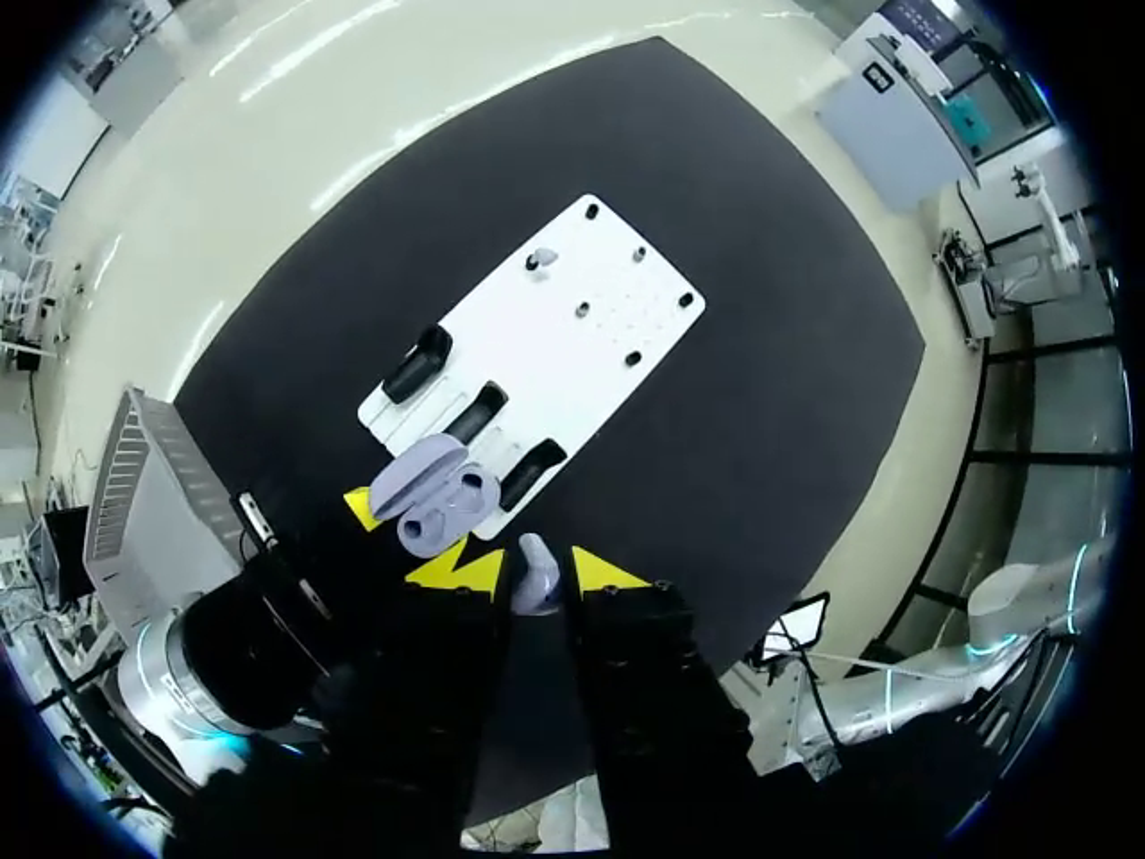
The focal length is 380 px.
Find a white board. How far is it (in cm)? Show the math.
Location: (523, 339)
Edges: (467, 296), (600, 426)
Span in pixels = √((600 - 467)² + (426 - 296)²) = 186 px
Actual span ≈ 15.7 cm
Depth = focal length × actual span / span in pixels = 380 × 15.7 / 186 = 32.1 cm
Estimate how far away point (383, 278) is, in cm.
30.3
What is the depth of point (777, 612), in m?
0.339
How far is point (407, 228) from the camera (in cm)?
30.7
